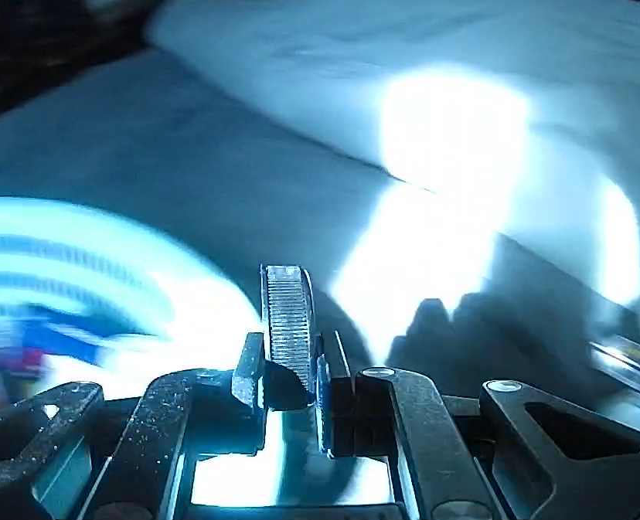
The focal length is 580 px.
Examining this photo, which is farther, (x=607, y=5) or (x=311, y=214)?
(x=607, y=5)

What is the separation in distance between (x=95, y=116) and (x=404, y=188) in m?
0.487

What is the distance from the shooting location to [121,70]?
101.8 cm

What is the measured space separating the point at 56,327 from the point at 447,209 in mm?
418

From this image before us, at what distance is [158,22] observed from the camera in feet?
3.894

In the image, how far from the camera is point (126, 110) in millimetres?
824

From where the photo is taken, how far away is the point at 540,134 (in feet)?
1.724

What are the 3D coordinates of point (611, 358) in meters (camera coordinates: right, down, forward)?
(0.218, 0.077, 0.390)

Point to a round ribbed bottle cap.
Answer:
[288,313]

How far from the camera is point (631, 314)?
1.493 feet

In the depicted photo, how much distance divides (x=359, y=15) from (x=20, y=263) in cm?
69.1

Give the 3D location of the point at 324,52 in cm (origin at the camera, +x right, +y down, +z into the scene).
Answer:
(0.7, -28.9, 77.1)

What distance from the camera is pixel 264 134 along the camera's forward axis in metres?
0.749

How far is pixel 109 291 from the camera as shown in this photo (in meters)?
0.340

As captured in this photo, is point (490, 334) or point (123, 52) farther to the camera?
point (123, 52)

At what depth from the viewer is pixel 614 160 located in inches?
19.46

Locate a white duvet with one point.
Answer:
(437, 50)

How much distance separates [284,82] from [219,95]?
0.180 metres

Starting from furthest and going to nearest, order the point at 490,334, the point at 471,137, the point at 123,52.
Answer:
the point at 123,52 > the point at 471,137 > the point at 490,334
